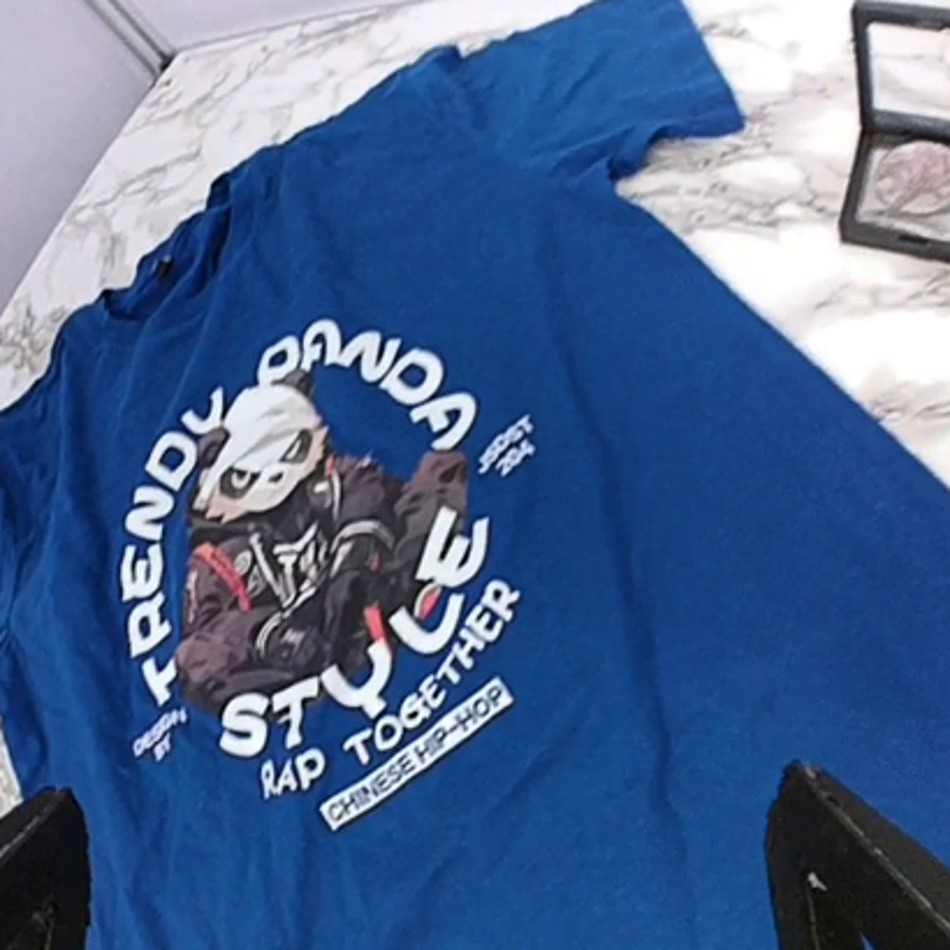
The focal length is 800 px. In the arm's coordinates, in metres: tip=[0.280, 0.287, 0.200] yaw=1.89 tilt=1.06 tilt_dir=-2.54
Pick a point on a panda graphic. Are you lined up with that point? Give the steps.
Panda graphic: pixel (307, 538)
Where the gripper would land if lowered vertically: (666, 841)
Error right in the image ≈ -0.152 m
Error up in the image ≈ 0.147 m
Image right, in the arm's axes = (cos(yaw), sin(yaw)) = (cos(1.89), sin(1.89)) = (-0.314, 0.949)
Image up, in the arm's axes = (-sin(yaw), cos(yaw)) = (-0.949, -0.314)
Move = error right × image right + error up × image up = -0.152 × (-0.314, 0.949) + 0.147 × (-0.949, -0.314) = (-0.092, -0.190) m
New position = tip + move = (0.280, 0.287) + (-0.092, -0.190) = (0.188, 0.097) m
Length of the move = √((-0.092)² + (-0.190)²) = 0.211 m
Lined up (within 0.02 m)? 0.211 ≥ 0.02, so no
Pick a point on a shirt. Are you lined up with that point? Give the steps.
Shirt: pixel (420, 561)
Where the gripper would land if lowered vertically: (666, 841)
Error right in the image ≈ -0.092 m
Error up in the image ≈ 0.125 m
Image right, in the arm's axes = (cos(yaw), sin(yaw)) = (cos(1.89), sin(1.89)) = (-0.314, 0.949)
Image up, in the arm's axes = (-sin(yaw), cos(yaw)) = (-0.949, -0.314)
Move = error right × image right + error up × image up = -0.092 × (-0.314, 0.949) + 0.125 × (-0.949, -0.314) = (-0.090, -0.127) m
New position = tip + move = (0.280, 0.287) + (-0.090, -0.127) = (0.190, 0.160) m
Length of the move = √((-0.090)² + (-0.127)²) = 0.156 m
Lined up (within 0.02 m)? 0.156 ≥ 0.02, so no
